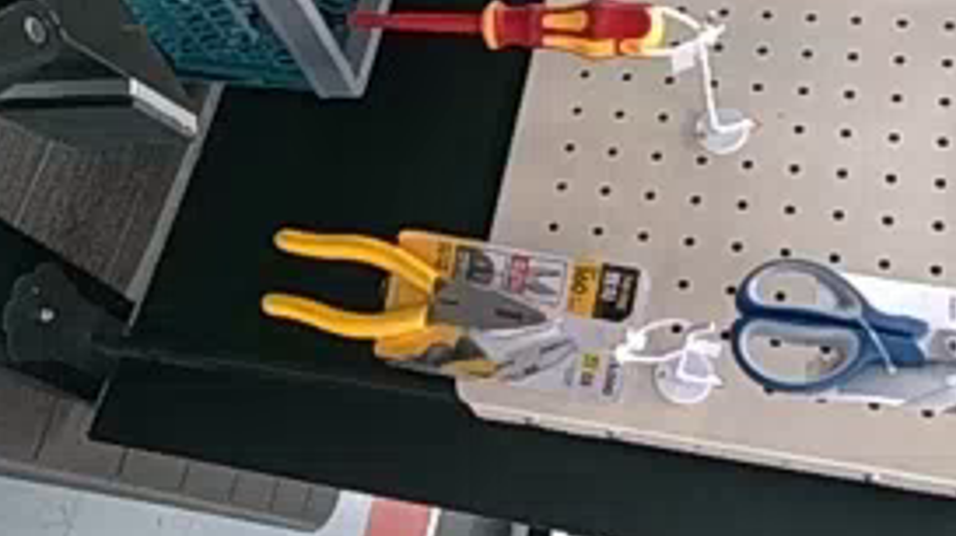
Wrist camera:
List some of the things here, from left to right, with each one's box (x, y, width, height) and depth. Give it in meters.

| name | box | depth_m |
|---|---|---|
| yellow-handled pliers | [263, 231, 283, 109] | 0.386 |
| white pegboard hook | [613, 319, 112, 87] | 0.442 |
| white pegboard hook | [658, 7, 98, 147] | 0.487 |

